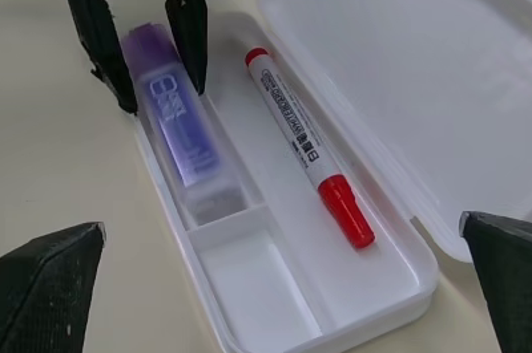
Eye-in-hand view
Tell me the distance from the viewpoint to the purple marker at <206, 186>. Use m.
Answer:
0.223 m
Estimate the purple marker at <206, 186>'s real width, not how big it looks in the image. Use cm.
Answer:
2.9 cm
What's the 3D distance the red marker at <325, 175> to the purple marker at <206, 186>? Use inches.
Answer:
2.0 in
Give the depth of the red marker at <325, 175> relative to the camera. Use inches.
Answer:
8.9 in
